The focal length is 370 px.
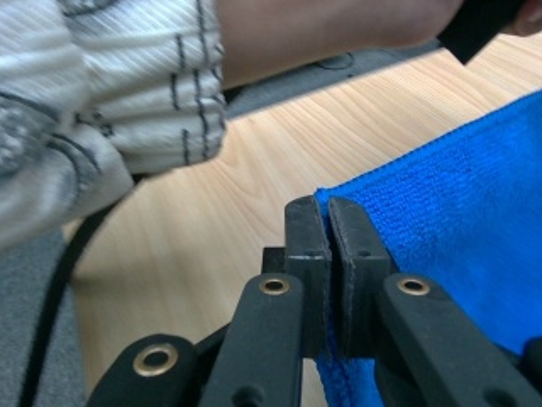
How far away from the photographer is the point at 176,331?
0.658 ft

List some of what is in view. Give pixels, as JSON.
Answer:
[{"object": "patterned sleeve", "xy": [58, 111]}]

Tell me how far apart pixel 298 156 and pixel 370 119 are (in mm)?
78

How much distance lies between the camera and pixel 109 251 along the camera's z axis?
0.798 feet

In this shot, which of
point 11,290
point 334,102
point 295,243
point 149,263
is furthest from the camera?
point 11,290

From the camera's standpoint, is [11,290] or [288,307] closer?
[288,307]

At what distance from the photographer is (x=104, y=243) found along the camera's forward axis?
9.77 inches

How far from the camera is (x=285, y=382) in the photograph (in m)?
0.048

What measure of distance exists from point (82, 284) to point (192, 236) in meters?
0.070

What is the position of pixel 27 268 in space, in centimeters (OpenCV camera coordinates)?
(-69.6, 18.7, 108.5)

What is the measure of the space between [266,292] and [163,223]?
20.1 centimetres

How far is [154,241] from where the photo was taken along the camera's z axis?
245 mm

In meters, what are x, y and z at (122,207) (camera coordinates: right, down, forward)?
(-0.106, 0.003, 0.270)

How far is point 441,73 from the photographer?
0.358m

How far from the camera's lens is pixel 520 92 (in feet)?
1.064

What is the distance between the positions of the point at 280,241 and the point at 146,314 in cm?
8.8

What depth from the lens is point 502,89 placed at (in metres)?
0.331

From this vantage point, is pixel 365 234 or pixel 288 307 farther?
pixel 365 234
